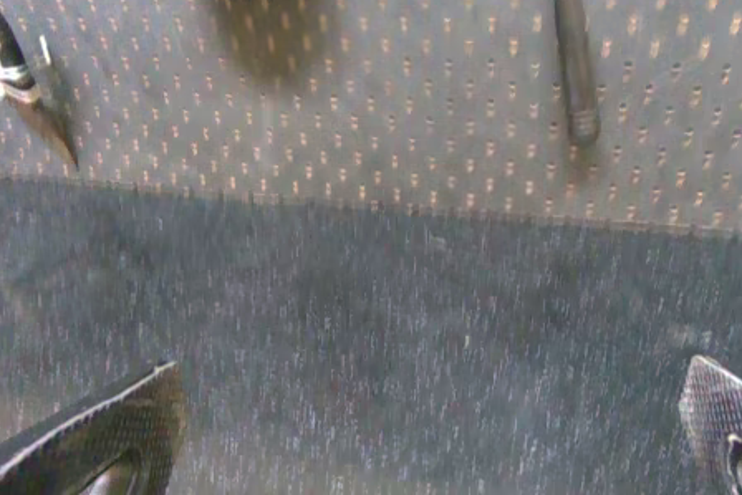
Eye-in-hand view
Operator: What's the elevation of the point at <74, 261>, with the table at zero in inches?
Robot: 0.0
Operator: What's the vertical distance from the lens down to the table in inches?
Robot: 8.8
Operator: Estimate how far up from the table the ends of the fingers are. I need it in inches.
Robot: 5.5
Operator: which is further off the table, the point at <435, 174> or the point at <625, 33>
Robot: point at <625, 33>
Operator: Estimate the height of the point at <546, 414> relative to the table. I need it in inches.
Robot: 0.0
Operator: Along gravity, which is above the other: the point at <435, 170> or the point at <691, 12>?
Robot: point at <691, 12>
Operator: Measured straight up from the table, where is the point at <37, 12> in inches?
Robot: 5.3
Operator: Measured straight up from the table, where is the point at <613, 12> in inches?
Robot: 5.3
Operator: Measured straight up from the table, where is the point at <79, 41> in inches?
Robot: 4.6
